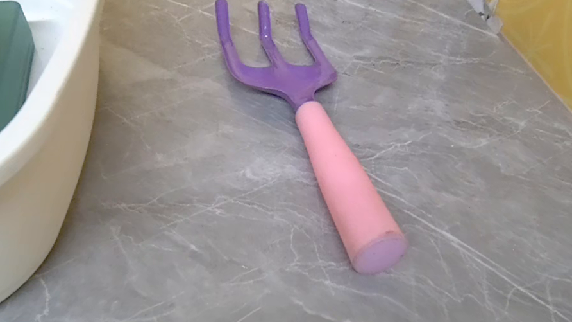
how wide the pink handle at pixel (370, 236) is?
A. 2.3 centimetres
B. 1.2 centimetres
A
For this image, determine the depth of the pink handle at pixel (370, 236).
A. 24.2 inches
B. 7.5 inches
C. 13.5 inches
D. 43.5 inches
B
